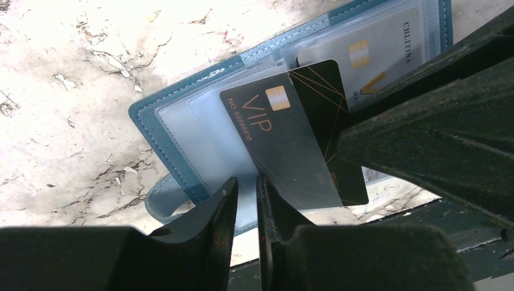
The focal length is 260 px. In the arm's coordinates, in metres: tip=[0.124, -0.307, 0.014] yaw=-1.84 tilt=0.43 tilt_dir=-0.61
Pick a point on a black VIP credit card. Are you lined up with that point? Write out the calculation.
Black VIP credit card: pixel (286, 108)
Going straight down, the gripper lands at: (246, 181)
Offset right in the image ≈ 0.018 m
Offset up in the image ≈ 0.045 m
Image right, in the arm's axes = (cos(yaw), sin(yaw)) = (cos(-1.84), sin(-1.84)) = (-0.266, -0.964)
Image up, in the arm's axes = (-sin(yaw), cos(yaw)) = (0.964, -0.266)
Move = offset right × image right + offset up × image up = 0.018 × (-0.266, -0.964) + 0.045 × (0.964, -0.266) = (0.039, -0.029) m
Target = tip + move = (0.124, -0.307) + (0.039, -0.029) = (0.163, -0.336) m
Distance to move = √(0.039² + (-0.029)²) = 0.049 m
Lined up (within 0.02 m)? 0.049 ≥ 0.02, so no
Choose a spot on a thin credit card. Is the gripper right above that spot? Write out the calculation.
Thin credit card: pixel (379, 51)
Going straight down, the gripper lands at: (246, 181)
Offset right in the image ≈ 0.060 m
Offset up in the image ≈ 0.069 m
Image right, in the arm's axes = (cos(yaw), sin(yaw)) = (cos(-1.84), sin(-1.84)) = (-0.266, -0.964)
Image up, in the arm's axes = (-sin(yaw), cos(yaw)) = (0.964, -0.266)
Move = offset right × image right + offset up × image up = 0.060 × (-0.266, -0.964) + 0.069 × (0.964, -0.266) = (0.051, -0.076) m
Target = tip + move = (0.124, -0.307) + (0.051, -0.076) = (0.175, -0.383) m
Distance to move = √(0.051² + (-0.076)²) = 0.092 m
Lined up (within 0.02 m)? 0.092 ≥ 0.02, so no
